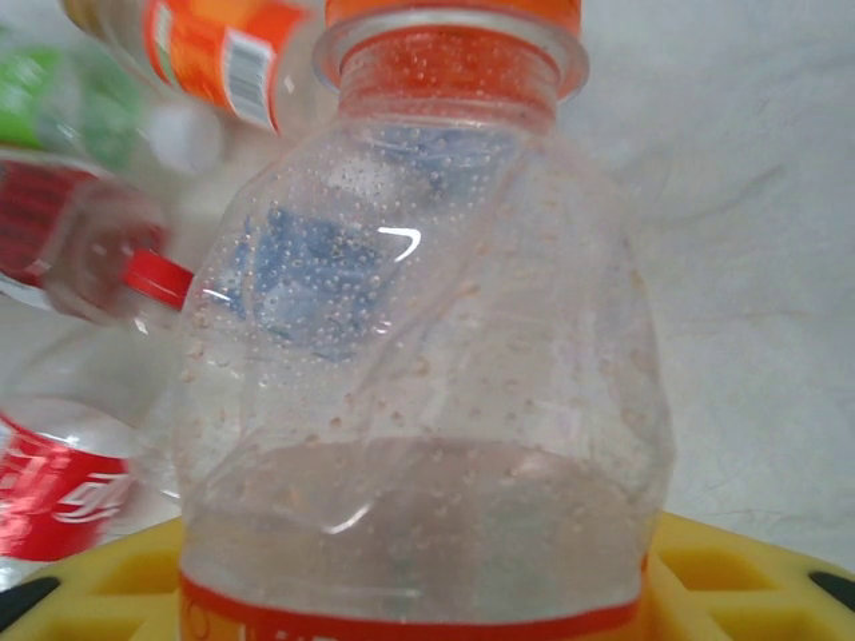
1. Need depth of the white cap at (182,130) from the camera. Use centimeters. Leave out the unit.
23.4
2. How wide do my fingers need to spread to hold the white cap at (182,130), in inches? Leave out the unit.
1.3
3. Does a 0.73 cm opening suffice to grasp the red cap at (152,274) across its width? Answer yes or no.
No
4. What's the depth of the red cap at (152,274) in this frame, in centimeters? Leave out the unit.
22.3
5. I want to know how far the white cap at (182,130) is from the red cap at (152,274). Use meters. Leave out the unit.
0.067
